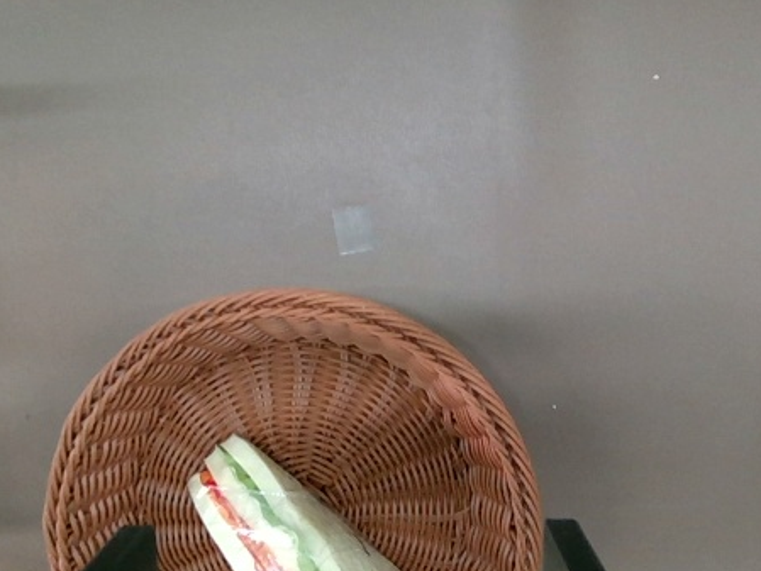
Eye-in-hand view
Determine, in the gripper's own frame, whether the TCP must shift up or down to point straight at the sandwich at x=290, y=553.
down
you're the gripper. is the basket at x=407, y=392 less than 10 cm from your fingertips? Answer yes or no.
no
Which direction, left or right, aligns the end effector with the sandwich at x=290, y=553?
left
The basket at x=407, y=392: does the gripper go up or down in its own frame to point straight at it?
down
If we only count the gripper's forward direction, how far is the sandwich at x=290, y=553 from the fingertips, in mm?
173
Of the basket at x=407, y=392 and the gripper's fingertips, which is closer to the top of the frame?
the basket at x=407, y=392
